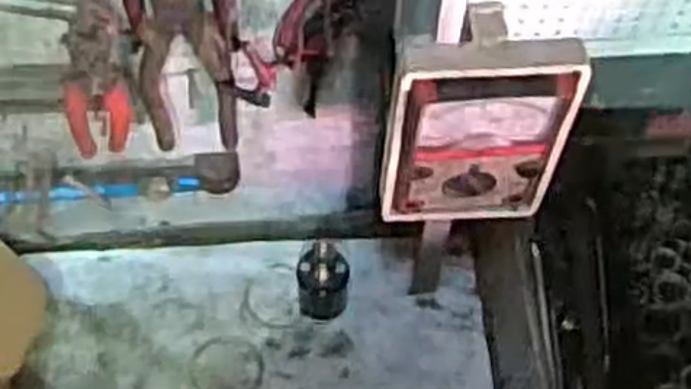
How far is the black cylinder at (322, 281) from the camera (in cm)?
99.8
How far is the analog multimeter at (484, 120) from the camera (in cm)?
72.6
